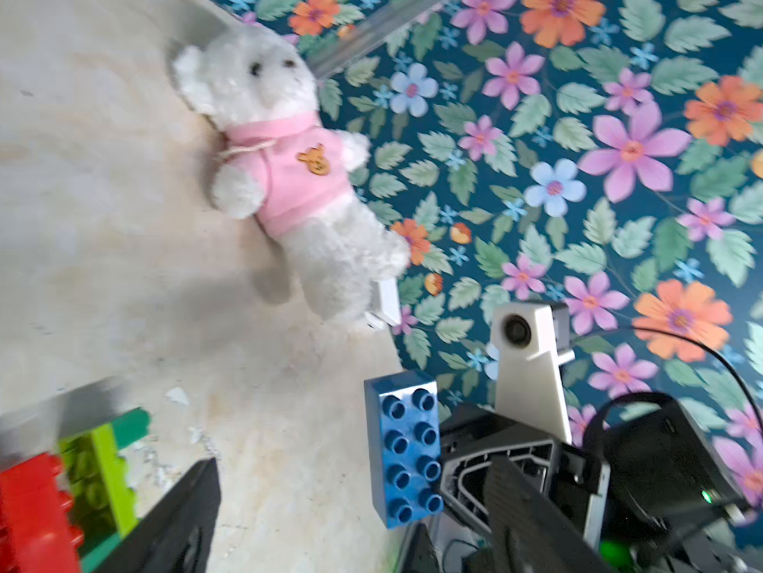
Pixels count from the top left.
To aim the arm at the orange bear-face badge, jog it 0.050 m to the left and 0.001 m up.
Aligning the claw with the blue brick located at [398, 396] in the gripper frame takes 0.018 m to the right and 0.039 m down.
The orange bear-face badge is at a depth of 0.403 m.
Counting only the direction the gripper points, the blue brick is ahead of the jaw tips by 0.065 m.
